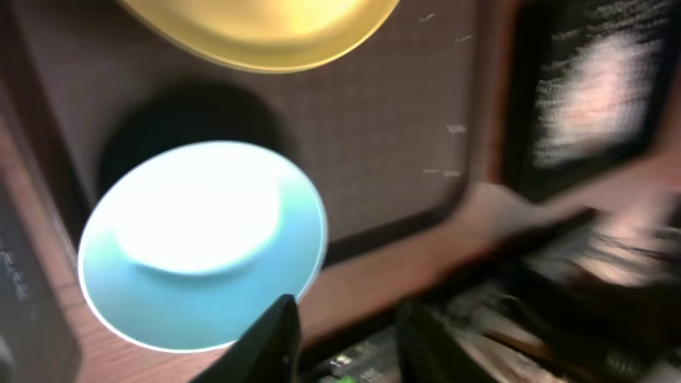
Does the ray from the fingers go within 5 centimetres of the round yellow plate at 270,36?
no
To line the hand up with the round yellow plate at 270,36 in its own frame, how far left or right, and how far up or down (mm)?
41 millimetres left; 65 millimetres up
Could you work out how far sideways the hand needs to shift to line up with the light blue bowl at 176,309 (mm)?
101 millimetres left
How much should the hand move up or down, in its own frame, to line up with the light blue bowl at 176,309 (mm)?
84 millimetres down
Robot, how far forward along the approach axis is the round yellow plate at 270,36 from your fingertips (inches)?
6 inches
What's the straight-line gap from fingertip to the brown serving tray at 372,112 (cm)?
18 centimetres
